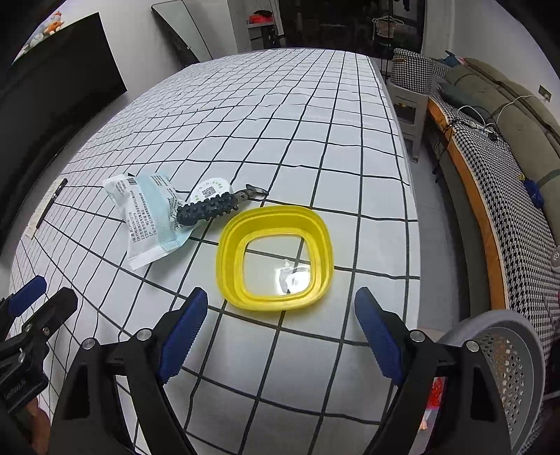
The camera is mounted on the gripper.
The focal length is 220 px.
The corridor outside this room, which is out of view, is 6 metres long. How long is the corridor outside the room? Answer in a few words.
6 metres

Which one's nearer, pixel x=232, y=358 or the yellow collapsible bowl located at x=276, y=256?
pixel x=232, y=358

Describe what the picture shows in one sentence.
A white tiled table holds a yellow rounded-square object, a crumpled pale packet and a dark ridged item, with black gripper parts in the foreground and a patterned bench to the right.

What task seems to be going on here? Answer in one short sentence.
A gripper seems to be reaching for an item on the table.

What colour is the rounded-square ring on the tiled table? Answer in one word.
Yellow

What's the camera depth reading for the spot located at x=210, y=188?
7.0 inches

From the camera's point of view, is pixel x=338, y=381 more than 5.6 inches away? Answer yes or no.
no

